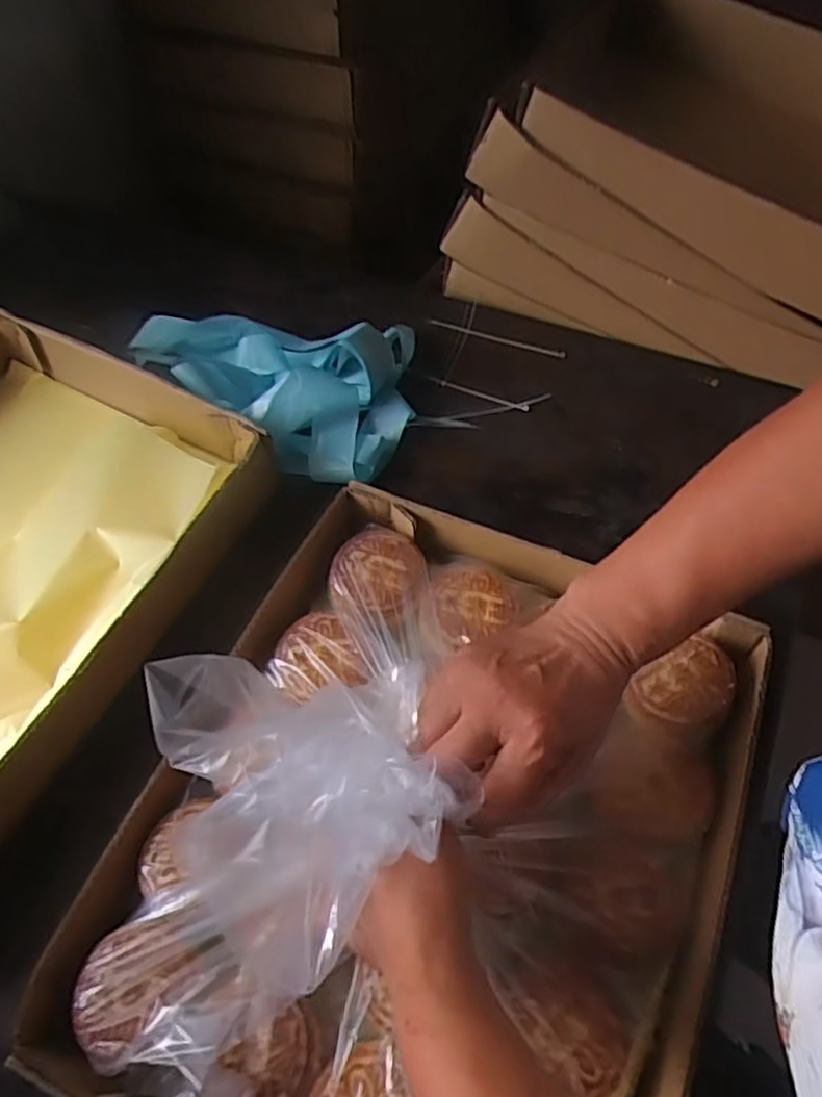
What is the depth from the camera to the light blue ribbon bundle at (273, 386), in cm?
73.1
